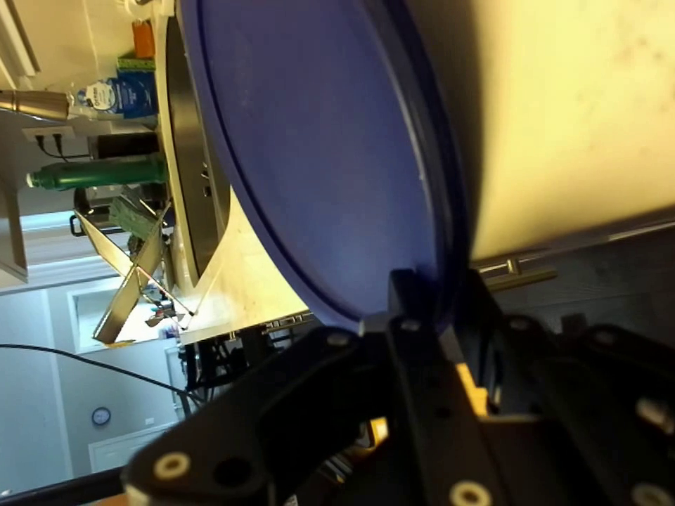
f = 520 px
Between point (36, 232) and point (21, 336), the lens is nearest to point (36, 232).
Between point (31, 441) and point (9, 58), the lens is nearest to point (9, 58).
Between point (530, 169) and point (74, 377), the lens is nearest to point (530, 169).
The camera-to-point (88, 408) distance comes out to 521 centimeters.
